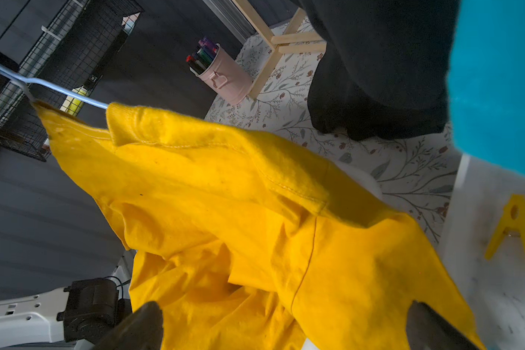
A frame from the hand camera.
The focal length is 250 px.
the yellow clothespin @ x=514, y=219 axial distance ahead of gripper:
0.114 m
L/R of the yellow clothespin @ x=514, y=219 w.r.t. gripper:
right
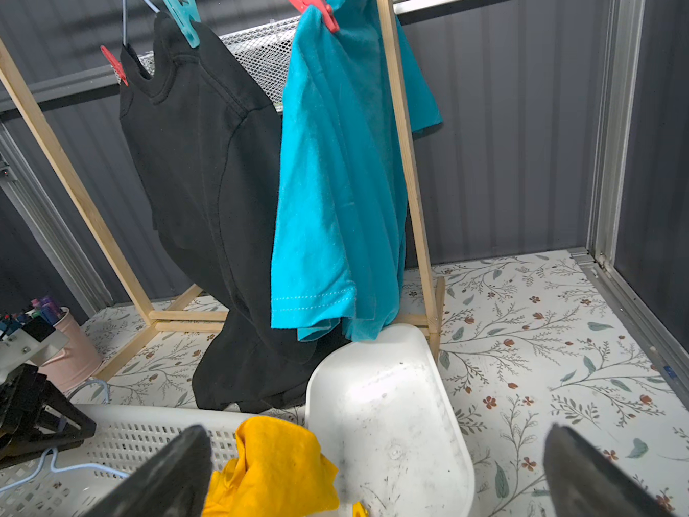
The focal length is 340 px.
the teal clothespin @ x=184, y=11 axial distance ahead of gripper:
0.292 m
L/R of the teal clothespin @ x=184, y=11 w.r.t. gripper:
left
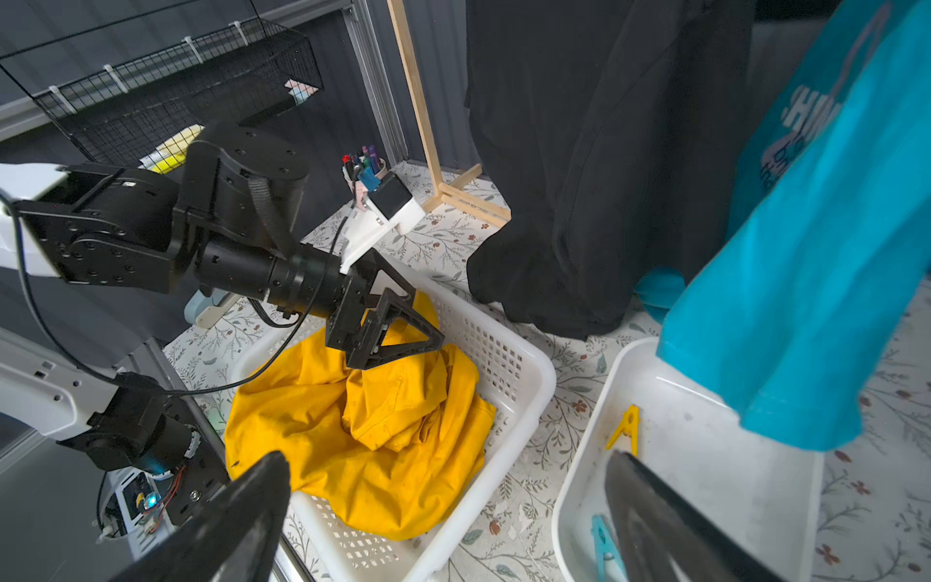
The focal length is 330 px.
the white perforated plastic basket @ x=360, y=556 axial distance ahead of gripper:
0.089 m
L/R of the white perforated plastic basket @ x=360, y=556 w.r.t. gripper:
left
